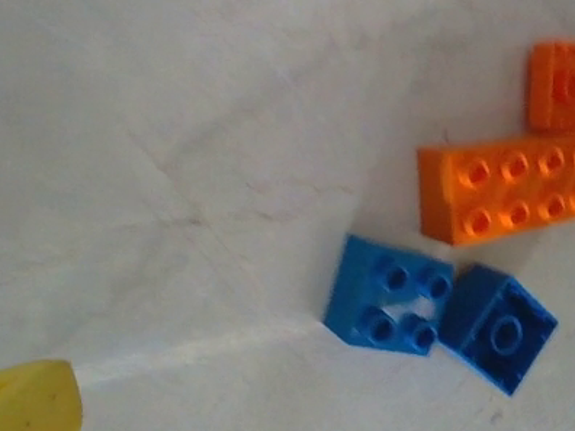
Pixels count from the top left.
Q1. Getting the stud-up blue lego at (389, 295) to the smaller orange lego at (487, 192) means moving it which way on screen, right or left? Return JSON.
A1. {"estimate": "right"}

Q2. Looking at the gripper camera image, is the stud-up blue lego at (389, 295) wider than 2 in? Return JSON.
A2. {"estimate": false}

